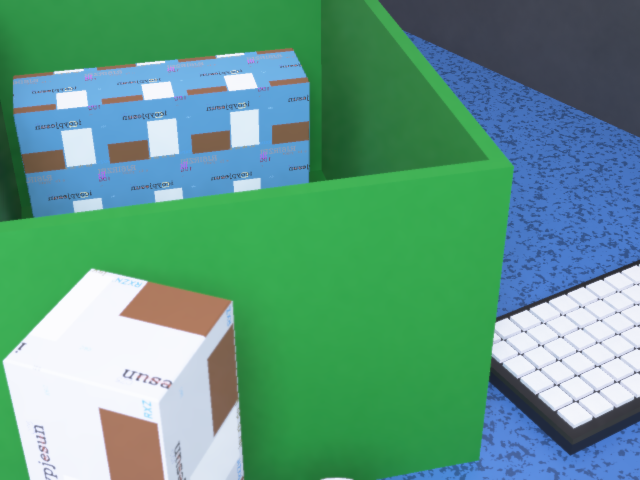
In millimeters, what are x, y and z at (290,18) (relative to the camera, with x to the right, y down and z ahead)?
(-26, -193, 881)

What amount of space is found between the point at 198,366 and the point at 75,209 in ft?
1.314

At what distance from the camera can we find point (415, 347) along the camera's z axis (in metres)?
0.593

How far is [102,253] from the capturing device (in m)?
0.507

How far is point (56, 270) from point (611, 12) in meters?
0.697

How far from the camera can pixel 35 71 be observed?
2.795ft

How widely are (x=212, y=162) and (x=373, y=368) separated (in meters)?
0.273

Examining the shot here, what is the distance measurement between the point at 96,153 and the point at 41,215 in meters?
0.070

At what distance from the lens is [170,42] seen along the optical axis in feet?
2.843

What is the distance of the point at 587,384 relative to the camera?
69.6cm

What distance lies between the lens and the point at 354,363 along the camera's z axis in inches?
23.15

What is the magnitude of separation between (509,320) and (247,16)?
0.344 meters

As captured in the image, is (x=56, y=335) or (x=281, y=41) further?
(x=281, y=41)

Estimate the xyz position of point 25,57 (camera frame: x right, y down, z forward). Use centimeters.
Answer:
(-24.5, -15.2, 84.3)

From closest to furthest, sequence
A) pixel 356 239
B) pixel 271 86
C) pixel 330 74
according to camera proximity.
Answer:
1. pixel 356 239
2. pixel 271 86
3. pixel 330 74

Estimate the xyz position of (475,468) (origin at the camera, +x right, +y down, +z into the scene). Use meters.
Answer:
(0.101, 0.148, 0.655)

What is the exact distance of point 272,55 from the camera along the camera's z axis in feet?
2.668

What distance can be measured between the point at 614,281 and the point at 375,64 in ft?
0.841

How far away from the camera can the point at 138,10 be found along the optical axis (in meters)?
0.845

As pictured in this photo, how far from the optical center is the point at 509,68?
1.145 meters

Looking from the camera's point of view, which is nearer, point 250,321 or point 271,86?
point 250,321

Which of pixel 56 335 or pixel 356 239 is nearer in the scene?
pixel 56 335

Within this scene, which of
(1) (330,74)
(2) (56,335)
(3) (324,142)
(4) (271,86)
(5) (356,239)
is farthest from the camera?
(3) (324,142)
